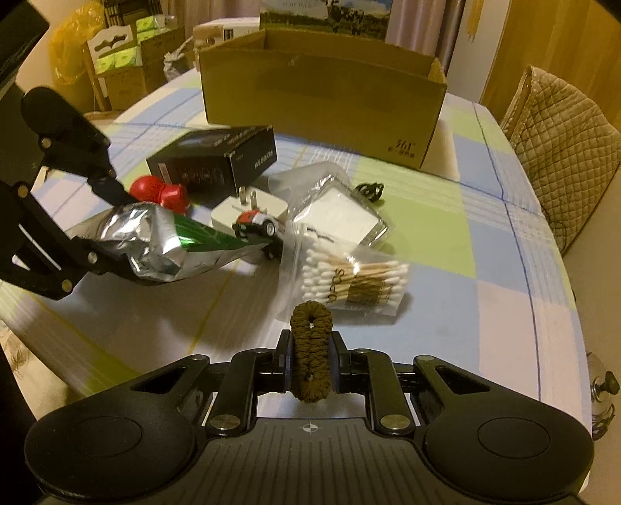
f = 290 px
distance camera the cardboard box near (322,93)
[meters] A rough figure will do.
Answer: 0.31m
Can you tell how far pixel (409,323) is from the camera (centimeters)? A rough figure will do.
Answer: 22cm
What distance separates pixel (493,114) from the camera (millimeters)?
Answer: 579mm
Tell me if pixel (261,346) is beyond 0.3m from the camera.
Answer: no
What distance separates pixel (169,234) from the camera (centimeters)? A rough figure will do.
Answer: 13cm
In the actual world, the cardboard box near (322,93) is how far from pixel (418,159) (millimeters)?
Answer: 148mm
